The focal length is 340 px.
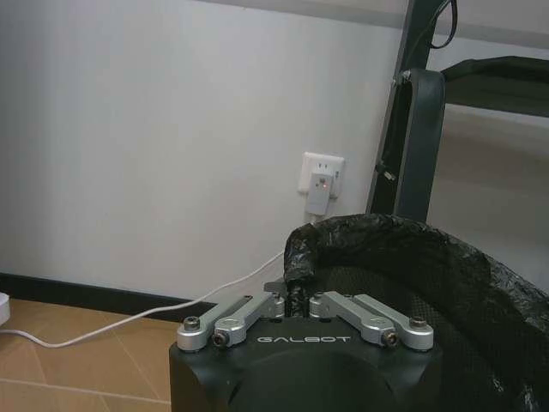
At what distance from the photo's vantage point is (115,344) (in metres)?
0.694

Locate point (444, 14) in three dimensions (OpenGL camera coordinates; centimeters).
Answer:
(32.2, 37.1, -63.4)

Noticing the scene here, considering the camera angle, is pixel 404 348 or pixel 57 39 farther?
pixel 57 39

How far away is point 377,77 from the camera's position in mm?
663

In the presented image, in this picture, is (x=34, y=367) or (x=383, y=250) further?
(x=34, y=367)

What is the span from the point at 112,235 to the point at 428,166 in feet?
2.165

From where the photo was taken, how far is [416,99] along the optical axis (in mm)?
442

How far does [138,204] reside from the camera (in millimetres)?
741

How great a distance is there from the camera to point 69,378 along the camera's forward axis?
596 millimetres

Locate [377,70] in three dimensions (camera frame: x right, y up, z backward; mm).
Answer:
(200, 274, -660)

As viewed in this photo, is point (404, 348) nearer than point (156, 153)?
Yes

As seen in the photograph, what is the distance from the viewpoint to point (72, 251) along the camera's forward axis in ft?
2.535

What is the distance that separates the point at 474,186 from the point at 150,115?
693mm

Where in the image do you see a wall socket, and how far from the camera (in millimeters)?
(322, 160), 698 millimeters

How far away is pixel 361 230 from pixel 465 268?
8.9cm

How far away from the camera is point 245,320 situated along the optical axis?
0.507ft

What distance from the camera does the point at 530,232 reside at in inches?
28.61

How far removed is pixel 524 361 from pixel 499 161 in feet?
1.872
